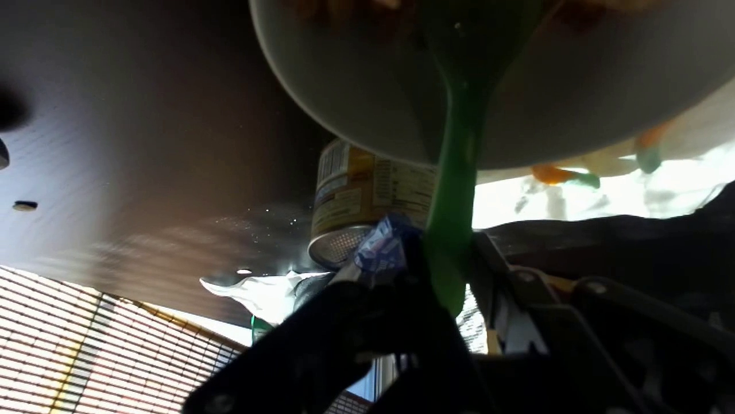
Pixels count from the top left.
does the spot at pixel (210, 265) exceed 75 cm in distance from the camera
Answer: no
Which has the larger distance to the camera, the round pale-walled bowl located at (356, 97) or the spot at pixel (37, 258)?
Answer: the spot at pixel (37, 258)
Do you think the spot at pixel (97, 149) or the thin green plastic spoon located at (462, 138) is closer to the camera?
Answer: the thin green plastic spoon located at (462, 138)
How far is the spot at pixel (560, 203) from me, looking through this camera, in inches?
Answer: approx. 11 in
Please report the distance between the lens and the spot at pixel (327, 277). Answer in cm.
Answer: approx. 46 cm
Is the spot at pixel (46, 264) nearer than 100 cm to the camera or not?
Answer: yes
